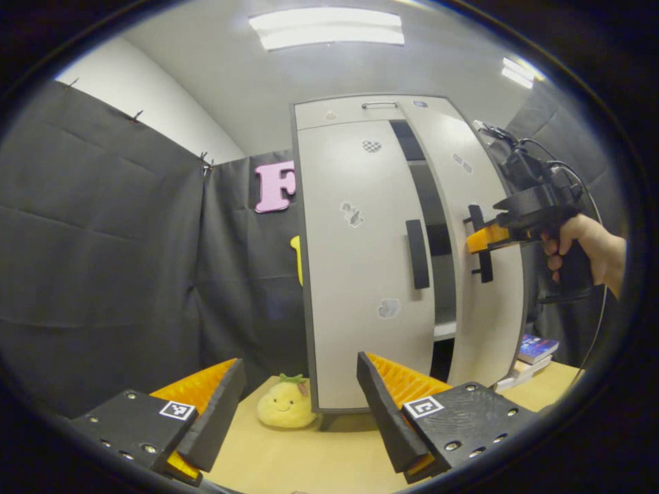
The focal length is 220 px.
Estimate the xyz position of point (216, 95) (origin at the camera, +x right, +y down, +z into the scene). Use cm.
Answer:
(-127.1, -213.8, 180.3)

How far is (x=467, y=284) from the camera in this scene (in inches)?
16.11

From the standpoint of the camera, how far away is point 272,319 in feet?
3.471

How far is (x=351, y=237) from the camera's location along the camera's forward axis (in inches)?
19.25

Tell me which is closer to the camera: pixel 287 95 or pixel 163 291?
pixel 163 291

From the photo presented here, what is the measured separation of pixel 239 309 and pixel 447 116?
4.338ft

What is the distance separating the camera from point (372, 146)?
53.0cm

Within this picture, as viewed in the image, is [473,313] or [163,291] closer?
[473,313]

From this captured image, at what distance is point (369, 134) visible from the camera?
1.771 feet

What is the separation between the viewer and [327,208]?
1.675 feet

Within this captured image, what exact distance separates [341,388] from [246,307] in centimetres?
78.3

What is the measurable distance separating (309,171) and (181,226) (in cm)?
85.1

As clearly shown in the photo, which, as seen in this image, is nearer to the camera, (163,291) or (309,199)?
(309,199)

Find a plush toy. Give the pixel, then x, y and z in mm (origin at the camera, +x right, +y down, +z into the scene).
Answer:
[285, 404], at (-110, 538, 490)

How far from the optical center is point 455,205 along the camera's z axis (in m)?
0.451

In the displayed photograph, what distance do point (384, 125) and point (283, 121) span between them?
2645 millimetres

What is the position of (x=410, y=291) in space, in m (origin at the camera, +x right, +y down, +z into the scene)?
(0.177, 0.106, 0.446)

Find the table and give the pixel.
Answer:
[299, 460]

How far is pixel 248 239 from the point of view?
113.6 centimetres
